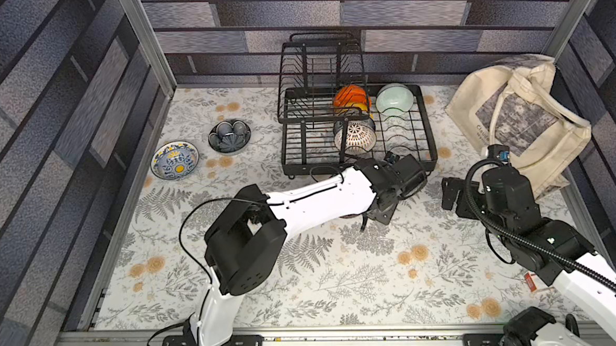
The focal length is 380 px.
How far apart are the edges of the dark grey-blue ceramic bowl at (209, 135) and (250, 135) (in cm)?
11.4
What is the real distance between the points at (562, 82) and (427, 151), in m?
0.47
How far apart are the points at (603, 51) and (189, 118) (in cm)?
114.8
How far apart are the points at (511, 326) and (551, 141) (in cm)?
50.2
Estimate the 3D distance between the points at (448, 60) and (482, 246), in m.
0.58
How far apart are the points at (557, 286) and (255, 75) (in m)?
1.00
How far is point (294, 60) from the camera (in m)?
0.95
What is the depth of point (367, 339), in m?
0.79
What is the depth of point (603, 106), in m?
0.95
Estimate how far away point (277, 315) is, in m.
0.81
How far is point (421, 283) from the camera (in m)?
0.85
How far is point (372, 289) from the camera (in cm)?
83.9
